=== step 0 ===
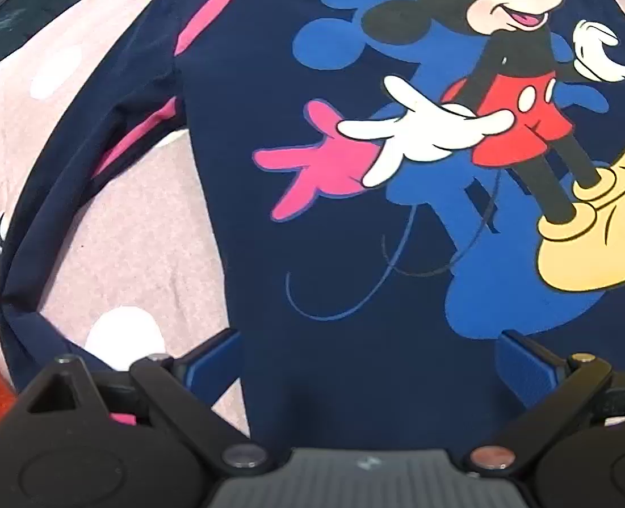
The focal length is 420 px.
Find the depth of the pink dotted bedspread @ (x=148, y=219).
Roughly 25.9 cm
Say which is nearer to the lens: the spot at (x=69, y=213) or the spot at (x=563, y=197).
The spot at (x=563, y=197)
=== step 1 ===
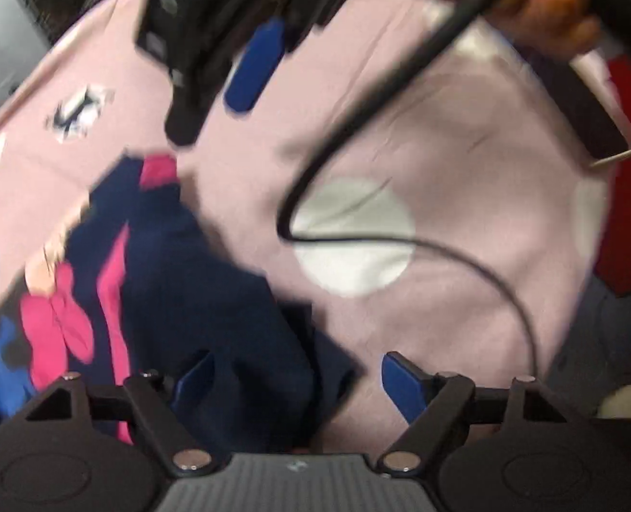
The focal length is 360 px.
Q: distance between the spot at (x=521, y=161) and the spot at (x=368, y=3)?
Roughly 17.4 cm
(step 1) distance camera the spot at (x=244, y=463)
Roughly 5.8 cm
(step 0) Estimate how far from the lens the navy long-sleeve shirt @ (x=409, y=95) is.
Roughly 25.6 cm
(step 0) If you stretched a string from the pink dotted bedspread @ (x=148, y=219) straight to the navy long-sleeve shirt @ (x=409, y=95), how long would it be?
Roughly 18.9 cm
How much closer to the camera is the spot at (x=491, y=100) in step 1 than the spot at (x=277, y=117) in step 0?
5.6 cm
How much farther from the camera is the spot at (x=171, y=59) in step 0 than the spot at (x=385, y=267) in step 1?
11.0 cm
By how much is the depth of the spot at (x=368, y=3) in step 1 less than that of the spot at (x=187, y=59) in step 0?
5.6 cm
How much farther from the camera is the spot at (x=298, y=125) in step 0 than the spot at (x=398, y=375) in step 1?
14.0 cm
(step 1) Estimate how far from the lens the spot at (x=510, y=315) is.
Roughly 16.9 cm
